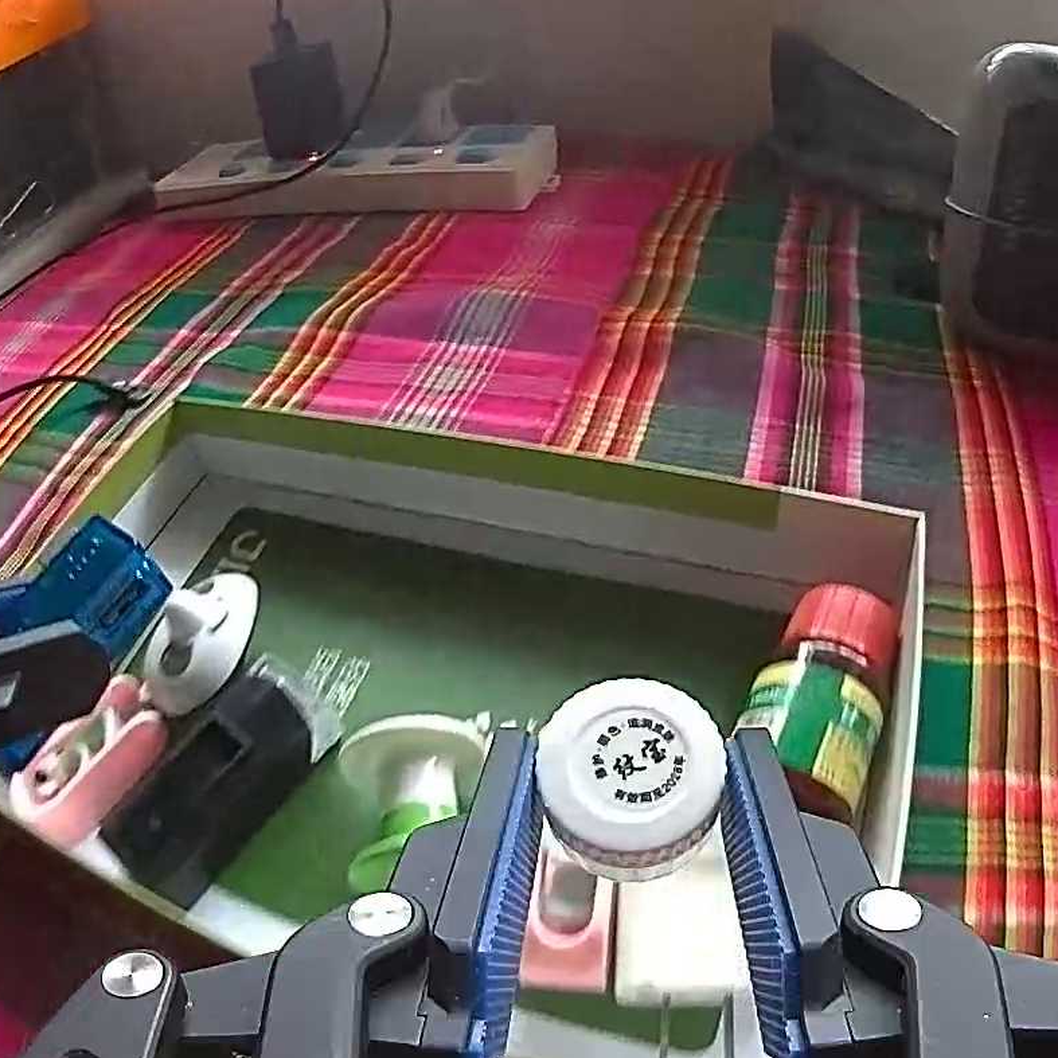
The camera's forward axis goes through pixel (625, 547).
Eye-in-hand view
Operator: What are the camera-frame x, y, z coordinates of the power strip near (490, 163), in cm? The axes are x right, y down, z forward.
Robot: -7.1, -20.6, 40.4
